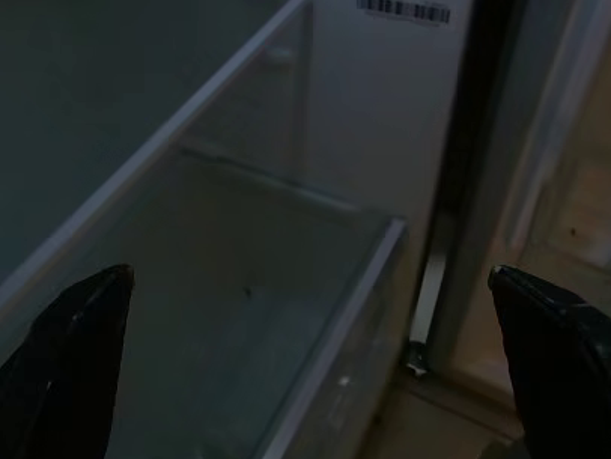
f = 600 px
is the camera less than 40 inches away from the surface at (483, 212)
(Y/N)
Y.

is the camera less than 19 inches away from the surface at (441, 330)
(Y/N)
N.

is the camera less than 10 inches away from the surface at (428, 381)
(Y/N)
N.

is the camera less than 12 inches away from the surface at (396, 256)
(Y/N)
N.

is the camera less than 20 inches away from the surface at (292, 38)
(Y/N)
Y.

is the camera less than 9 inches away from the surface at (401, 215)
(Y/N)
N.

